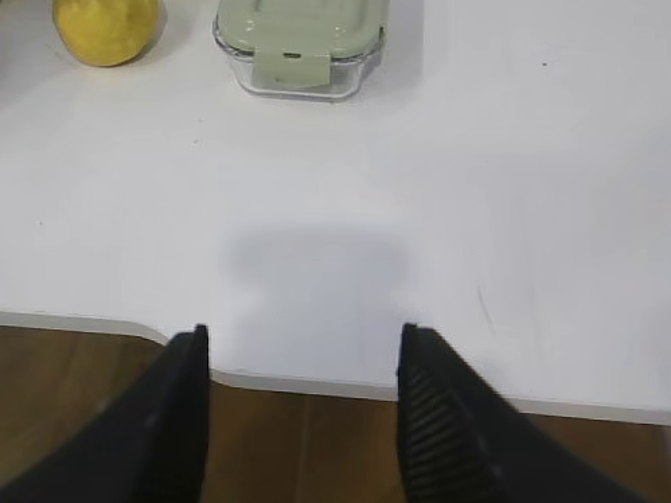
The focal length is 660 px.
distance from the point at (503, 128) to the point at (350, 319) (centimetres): 17
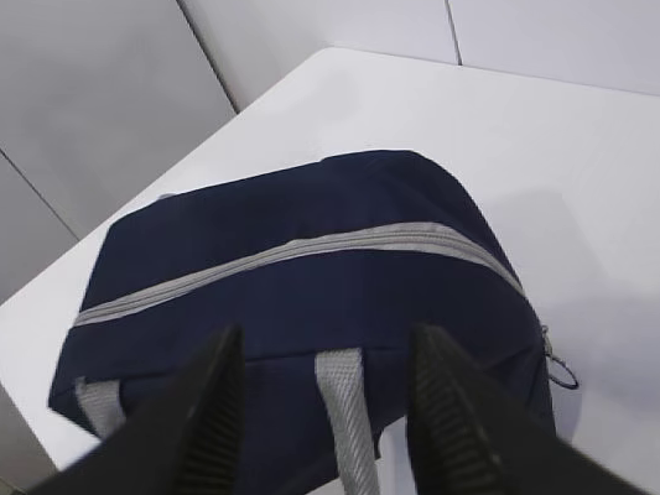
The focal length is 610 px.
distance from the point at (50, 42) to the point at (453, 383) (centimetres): 116
